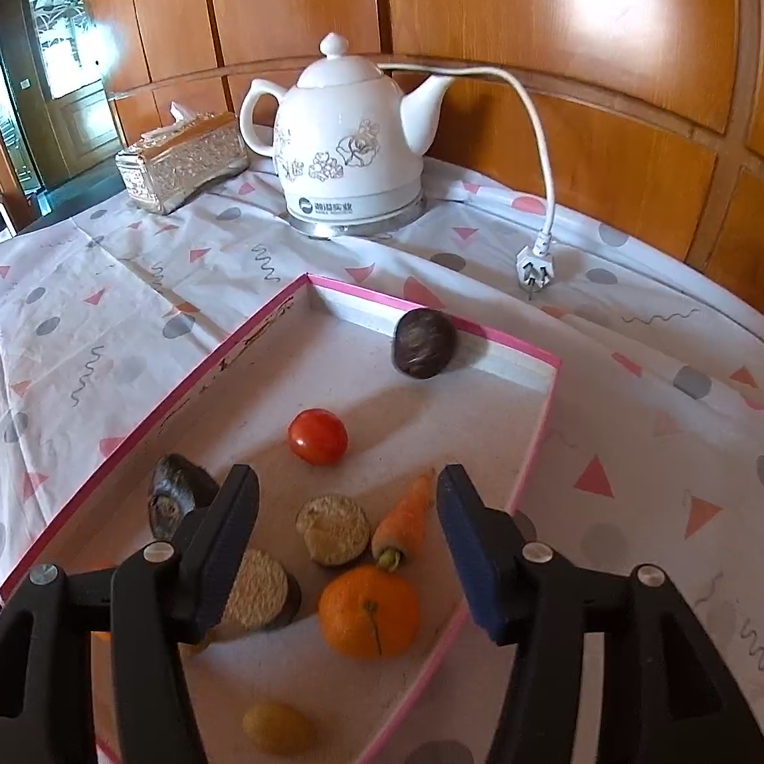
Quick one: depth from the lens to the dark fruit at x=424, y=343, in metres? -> About 0.228 metres from the camera.
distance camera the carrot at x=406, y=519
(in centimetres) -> 16.4 centimetres, roughly.
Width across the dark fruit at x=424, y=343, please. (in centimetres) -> Close to 3.7 centimetres.
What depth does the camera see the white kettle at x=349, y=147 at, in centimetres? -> I'd say 31.6 centimetres.
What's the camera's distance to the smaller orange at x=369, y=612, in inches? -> The camera is 5.1 inches from the smaller orange at x=369, y=612.
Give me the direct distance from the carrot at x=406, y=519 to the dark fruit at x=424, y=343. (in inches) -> About 4.0 inches apart.
